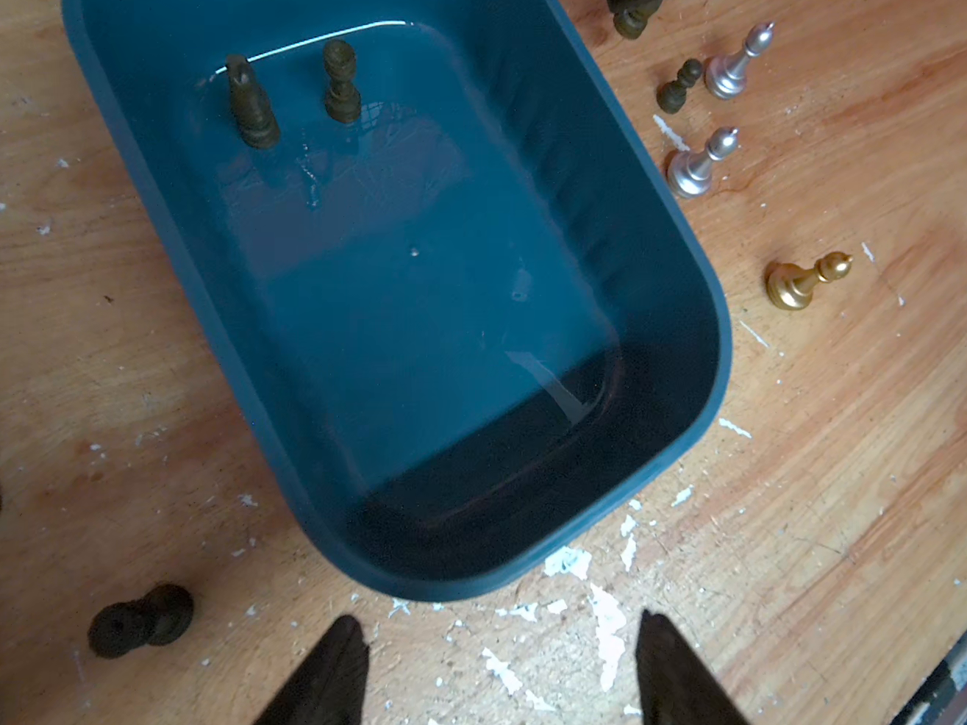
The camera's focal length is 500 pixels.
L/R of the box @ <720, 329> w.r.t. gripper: right
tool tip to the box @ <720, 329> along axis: 0.10m
